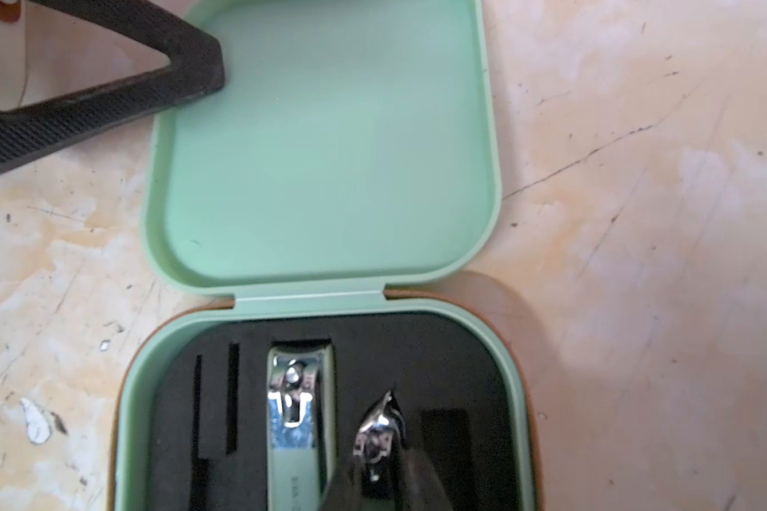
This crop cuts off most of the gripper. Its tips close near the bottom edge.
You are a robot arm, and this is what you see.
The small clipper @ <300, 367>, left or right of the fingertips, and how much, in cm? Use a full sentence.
With respect to the gripper tips, the lateral displacement of the small clipper @ <300, 367> is 2.1 cm left.
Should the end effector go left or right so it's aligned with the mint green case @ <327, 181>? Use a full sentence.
Compared with the jaws, the mint green case @ <327, 181> is off to the left.
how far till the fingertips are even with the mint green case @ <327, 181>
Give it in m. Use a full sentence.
The approach depth from the fingertips to the mint green case @ <327, 181> is about 0.065 m.
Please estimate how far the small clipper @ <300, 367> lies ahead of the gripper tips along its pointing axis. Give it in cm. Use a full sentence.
The axial distance from the jaws to the small clipper @ <300, 367> is 2.2 cm.
